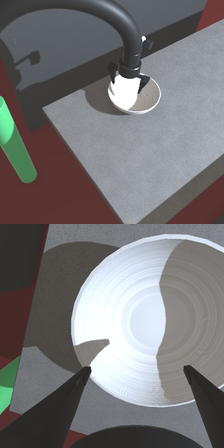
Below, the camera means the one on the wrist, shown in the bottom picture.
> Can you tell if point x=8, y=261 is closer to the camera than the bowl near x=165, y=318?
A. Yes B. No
B
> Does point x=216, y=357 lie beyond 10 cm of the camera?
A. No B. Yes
B
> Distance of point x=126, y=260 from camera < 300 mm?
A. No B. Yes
B
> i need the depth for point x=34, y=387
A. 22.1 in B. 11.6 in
B
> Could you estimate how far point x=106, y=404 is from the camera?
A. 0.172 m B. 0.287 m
B
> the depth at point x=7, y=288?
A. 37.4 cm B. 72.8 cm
B
